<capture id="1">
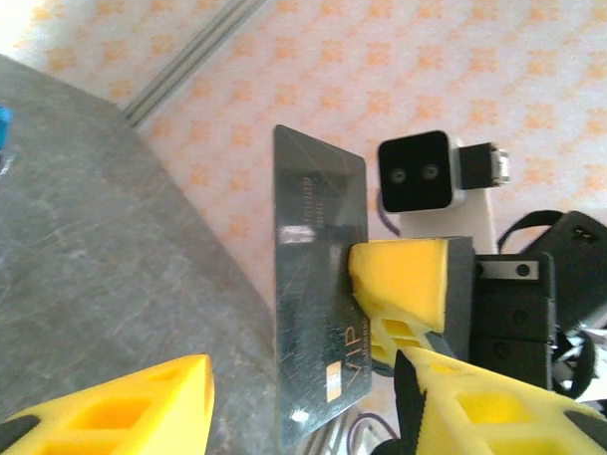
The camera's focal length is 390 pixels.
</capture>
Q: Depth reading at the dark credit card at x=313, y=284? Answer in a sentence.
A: The estimated depth of the dark credit card at x=313, y=284 from the camera is 11.6 centimetres.
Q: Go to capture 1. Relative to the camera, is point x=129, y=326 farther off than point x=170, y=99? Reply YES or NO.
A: NO
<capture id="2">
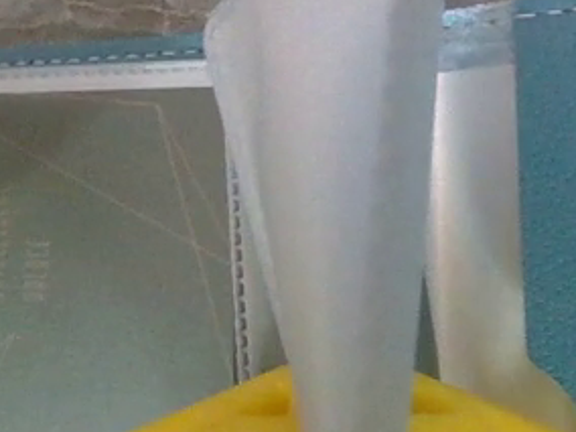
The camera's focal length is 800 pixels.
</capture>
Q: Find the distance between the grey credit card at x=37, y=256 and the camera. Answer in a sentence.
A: The distance between the lens and the grey credit card at x=37, y=256 is 12.2 centimetres.
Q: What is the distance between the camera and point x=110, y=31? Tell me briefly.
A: Point x=110, y=31 has a depth from the camera of 11.9 centimetres.
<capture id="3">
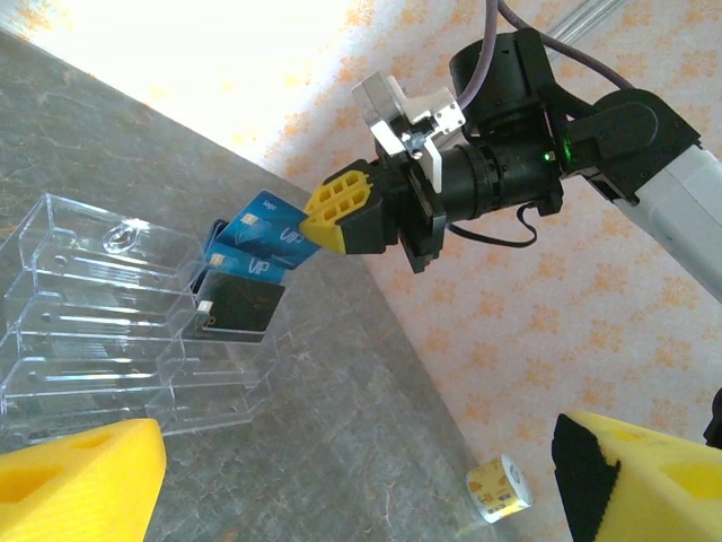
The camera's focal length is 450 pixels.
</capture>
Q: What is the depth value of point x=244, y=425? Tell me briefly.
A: Along the camera's viewing axis, point x=244, y=425 is 37.7 centimetres out.
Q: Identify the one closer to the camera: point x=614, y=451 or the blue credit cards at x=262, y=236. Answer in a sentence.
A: Between the blue credit cards at x=262, y=236 and point x=614, y=451, the nearer to the camera turns out to be point x=614, y=451.
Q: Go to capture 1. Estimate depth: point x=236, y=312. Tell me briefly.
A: The camera's distance to point x=236, y=312 comes out to 62.4 centimetres.
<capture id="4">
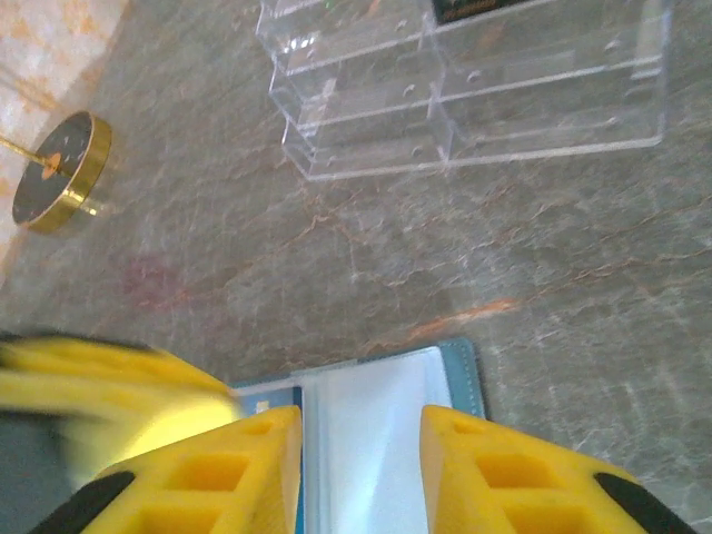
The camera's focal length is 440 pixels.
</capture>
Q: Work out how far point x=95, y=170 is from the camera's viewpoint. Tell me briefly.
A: Measured from the camera, point x=95, y=170 is 46.7 centimetres away.
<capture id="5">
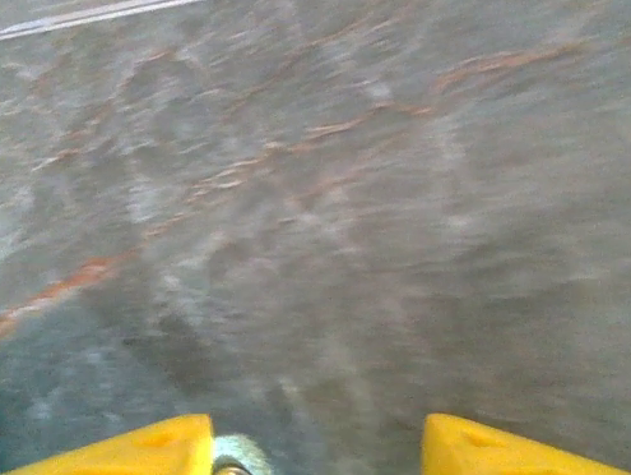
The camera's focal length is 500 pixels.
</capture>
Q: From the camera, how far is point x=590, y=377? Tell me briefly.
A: Point x=590, y=377 is at a depth of 8.7 centimetres.
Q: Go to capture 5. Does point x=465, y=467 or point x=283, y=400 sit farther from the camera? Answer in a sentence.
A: Depth comparison of point x=465, y=467 and point x=283, y=400: the farther is point x=283, y=400.
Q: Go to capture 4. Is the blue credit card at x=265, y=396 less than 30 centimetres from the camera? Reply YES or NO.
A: YES
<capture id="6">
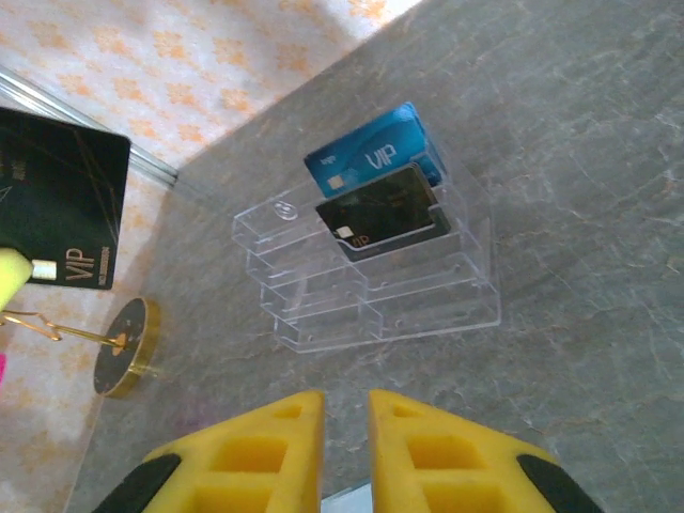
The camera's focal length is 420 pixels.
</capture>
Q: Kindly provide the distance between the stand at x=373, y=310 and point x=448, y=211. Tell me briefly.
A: Straight-line distance, the stand at x=373, y=310 to point x=448, y=211: 11.6 centimetres.
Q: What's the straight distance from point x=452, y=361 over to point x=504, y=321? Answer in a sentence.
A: Point x=504, y=321 lies at a distance from point x=452, y=361 of about 4.6 centimetres.
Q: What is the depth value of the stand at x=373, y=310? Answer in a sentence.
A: Seen from the camera, the stand at x=373, y=310 lies at a depth of 34.3 centimetres.
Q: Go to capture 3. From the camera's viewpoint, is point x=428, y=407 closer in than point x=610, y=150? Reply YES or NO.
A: NO
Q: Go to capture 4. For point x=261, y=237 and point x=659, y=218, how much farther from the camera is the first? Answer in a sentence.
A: The depth of point x=261, y=237 exceeds that of point x=659, y=218 by 12.0 centimetres.
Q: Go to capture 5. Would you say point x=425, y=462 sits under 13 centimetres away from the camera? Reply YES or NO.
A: YES
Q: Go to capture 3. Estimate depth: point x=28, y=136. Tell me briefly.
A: The range from the camera to point x=28, y=136 is 38.0 centimetres.
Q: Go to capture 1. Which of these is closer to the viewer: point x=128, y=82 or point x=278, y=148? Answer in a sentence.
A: Looking at point x=128, y=82 and point x=278, y=148, what sits nearer the lens is point x=278, y=148.
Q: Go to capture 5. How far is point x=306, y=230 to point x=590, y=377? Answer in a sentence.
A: Point x=590, y=377 lies at a distance from point x=306, y=230 of about 6.0 centimetres.
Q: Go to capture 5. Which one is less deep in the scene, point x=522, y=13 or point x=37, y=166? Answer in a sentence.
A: Between point x=522, y=13 and point x=37, y=166, the lens is nearest to point x=522, y=13.
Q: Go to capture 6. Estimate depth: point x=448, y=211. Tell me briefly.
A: The camera's distance to point x=448, y=211 comes out to 26.3 centimetres.
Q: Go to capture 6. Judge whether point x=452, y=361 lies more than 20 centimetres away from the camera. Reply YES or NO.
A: YES
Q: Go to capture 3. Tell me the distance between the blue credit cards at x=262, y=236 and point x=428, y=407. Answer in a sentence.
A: The distance separating the blue credit cards at x=262, y=236 and point x=428, y=407 is roughly 48.5 centimetres.
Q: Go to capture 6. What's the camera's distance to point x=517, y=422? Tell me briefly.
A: In camera coordinates, point x=517, y=422 has a depth of 24.9 centimetres.
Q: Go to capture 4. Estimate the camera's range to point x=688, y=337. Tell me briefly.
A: The distance from the camera to point x=688, y=337 is 15.8 centimetres.
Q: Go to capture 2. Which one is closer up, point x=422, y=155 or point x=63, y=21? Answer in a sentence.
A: Comparing how far point x=422, y=155 and point x=63, y=21 are from the camera, the nearer is point x=422, y=155.
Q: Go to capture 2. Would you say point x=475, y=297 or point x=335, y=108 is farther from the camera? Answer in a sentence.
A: Measured from the camera, the farther of point x=475, y=297 and point x=335, y=108 is point x=475, y=297.
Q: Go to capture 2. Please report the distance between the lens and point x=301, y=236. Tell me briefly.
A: From the lens, point x=301, y=236 is about 7.1 centimetres away.
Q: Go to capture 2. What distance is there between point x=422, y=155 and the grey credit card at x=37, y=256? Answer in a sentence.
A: The estimated distance from the grey credit card at x=37, y=256 to point x=422, y=155 is 7.1 centimetres.
